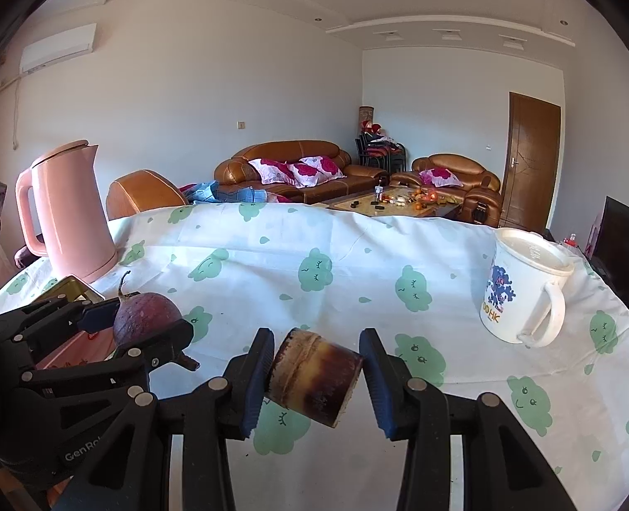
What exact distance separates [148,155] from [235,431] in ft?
8.71

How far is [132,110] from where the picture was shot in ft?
5.38

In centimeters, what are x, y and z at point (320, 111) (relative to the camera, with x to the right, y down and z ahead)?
(8.2, -217.8, 340.6)

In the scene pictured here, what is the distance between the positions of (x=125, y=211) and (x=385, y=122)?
4.17m

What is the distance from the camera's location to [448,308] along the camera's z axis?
254mm

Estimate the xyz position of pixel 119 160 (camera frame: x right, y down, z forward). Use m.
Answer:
(-1.789, -0.911, 1.726)

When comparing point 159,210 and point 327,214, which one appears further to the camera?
point 159,210

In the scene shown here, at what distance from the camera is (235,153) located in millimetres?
2663

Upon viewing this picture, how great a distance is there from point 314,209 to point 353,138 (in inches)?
170.48

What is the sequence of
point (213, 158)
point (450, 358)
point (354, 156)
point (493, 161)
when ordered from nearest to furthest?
point (450, 358) < point (213, 158) < point (493, 161) < point (354, 156)

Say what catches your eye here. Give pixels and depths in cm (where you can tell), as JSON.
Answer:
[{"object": "tall pink electric kettle", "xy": [69, 209]}, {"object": "worktop", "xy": [353, 249], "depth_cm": 32.2}]

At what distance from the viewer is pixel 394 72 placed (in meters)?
3.43

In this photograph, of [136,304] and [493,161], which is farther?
[493,161]

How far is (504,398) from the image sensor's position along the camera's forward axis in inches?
5.53

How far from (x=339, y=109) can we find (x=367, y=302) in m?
4.22

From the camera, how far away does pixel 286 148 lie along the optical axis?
113.67 inches

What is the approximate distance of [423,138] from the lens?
3.58 metres

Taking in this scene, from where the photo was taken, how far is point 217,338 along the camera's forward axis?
21.7 centimetres
